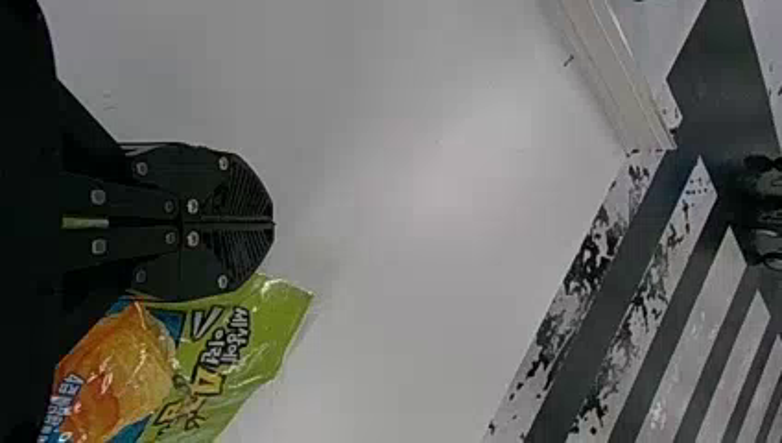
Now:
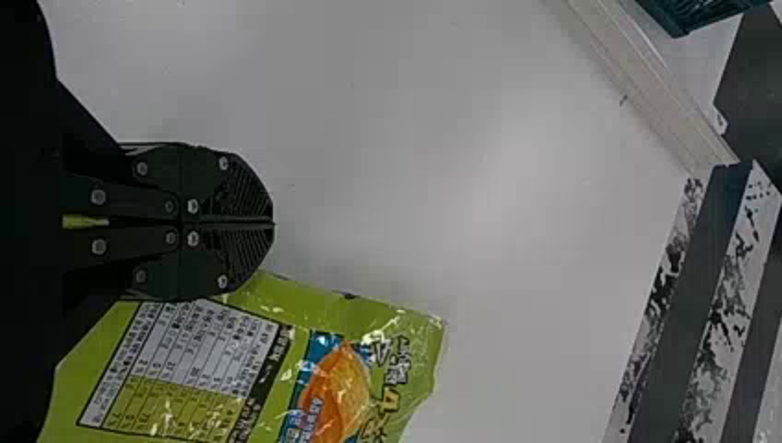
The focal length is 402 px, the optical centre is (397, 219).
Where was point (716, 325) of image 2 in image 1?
[637, 307]
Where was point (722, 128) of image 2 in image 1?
[675, 121]
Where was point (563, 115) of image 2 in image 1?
[496, 65]
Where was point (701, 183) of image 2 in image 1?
[648, 173]
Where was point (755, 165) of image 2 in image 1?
[699, 160]
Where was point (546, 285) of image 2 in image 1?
[450, 257]
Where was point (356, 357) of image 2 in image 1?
[157, 326]
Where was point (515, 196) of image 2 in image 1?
[424, 152]
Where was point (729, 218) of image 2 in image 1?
[665, 207]
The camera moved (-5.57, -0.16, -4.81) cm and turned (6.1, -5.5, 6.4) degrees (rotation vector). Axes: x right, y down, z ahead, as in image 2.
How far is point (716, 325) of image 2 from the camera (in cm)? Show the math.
In image 1: (637, 307)
Lens distortion: small
With the camera's turn undone = (637, 307) rotated by (-6.1, 5.5, -6.4) degrees = (712, 328)
Parallax in x = 712 − 716 = -4 px, too small to triangulate
Depth by eye ≈ 194.2 cm
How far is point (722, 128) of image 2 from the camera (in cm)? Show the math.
In image 1: (675, 121)
Lens distortion: small
With the camera's turn undone = (675, 121) rotated by (-6.1, 5.5, -6.4) degrees = (717, 126)
Parallax in x = 717 − 722 = -5 px, too small to triangulate
Depth by eye ≈ 195.9 cm
